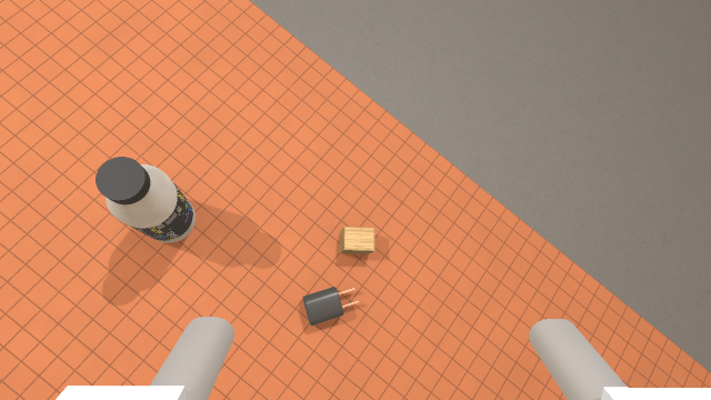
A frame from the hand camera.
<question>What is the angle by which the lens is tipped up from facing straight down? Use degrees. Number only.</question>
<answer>17</answer>
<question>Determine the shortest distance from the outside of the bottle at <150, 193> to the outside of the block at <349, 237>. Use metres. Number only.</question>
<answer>0.143</answer>
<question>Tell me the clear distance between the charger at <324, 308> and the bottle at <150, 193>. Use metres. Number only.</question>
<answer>0.125</answer>
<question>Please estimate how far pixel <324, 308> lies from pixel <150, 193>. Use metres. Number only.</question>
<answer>0.183</answer>
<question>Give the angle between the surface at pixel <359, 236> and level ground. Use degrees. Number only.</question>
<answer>0</answer>
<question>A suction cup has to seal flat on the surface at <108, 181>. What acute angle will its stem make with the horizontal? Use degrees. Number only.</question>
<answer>90</answer>
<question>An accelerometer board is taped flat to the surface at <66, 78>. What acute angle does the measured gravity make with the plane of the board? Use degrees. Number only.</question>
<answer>90</answer>
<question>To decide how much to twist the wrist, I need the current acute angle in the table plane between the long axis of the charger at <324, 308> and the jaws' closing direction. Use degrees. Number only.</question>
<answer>18</answer>
